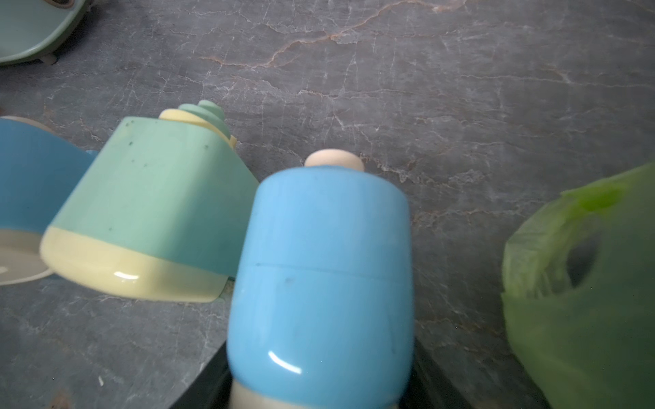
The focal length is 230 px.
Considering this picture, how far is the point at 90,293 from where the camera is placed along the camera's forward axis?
15.8 centimetres

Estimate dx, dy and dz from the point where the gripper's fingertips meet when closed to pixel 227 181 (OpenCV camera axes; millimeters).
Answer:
(-41, -60, 5)

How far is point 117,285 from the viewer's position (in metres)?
0.075

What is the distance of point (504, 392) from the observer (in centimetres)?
10.9

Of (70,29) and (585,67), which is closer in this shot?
(585,67)

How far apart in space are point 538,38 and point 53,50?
485mm

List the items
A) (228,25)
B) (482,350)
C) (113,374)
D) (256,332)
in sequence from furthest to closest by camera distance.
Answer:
(228,25), (113,374), (482,350), (256,332)

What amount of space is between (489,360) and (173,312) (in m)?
0.181

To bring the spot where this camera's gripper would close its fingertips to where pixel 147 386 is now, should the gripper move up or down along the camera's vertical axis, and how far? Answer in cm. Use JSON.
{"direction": "down", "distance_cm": 4.8}

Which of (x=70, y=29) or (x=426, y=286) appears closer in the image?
(x=426, y=286)

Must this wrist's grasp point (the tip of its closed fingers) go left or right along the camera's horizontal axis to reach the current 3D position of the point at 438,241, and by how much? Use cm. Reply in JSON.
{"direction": "right", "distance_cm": 7.0}

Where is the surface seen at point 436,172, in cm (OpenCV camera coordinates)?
(7.8, -1.9, 15.3)

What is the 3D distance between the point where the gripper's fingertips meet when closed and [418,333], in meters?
0.060

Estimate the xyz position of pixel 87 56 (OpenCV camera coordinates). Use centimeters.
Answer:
(-27.0, -15.9, 26.4)

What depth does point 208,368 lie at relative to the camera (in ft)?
0.225

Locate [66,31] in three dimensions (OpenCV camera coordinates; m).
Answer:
(-0.289, -0.183, 0.260)

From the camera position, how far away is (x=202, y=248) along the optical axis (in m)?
0.091

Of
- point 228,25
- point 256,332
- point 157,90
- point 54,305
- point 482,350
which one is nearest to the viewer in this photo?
point 256,332

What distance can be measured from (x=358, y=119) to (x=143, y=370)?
0.209 m

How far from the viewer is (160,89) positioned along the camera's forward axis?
0.224 metres

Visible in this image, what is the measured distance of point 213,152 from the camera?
0.092m

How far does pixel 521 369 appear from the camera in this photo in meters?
0.111

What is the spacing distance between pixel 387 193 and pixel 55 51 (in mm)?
434

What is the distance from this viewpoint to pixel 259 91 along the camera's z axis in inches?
8.02

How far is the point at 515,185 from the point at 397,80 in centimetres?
11.0

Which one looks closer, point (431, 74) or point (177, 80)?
point (431, 74)

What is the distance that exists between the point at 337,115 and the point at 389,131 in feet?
0.139
